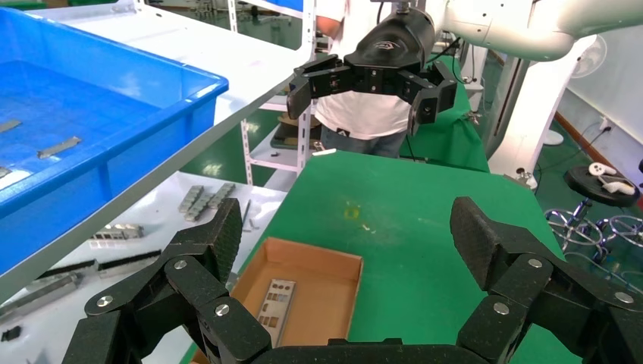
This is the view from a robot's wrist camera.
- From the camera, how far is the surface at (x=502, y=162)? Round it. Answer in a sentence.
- The camera sees the surface at (x=502, y=162) at a depth of 190cm.
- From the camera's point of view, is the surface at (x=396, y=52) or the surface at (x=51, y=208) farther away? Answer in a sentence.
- Between the surface at (x=51, y=208) and the surface at (x=396, y=52), the one lying at greater depth is the surface at (x=396, y=52).
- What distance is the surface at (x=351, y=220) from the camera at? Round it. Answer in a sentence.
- Looking through the camera, the surface at (x=351, y=220) is about 73cm away.
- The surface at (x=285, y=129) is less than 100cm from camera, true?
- No.
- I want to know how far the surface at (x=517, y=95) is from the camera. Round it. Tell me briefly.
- From the lens, the surface at (x=517, y=95) is about 171cm away.
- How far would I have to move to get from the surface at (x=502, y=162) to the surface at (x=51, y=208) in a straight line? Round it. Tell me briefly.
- Straight-line distance, the surface at (x=502, y=162) to the surface at (x=51, y=208): 207cm.
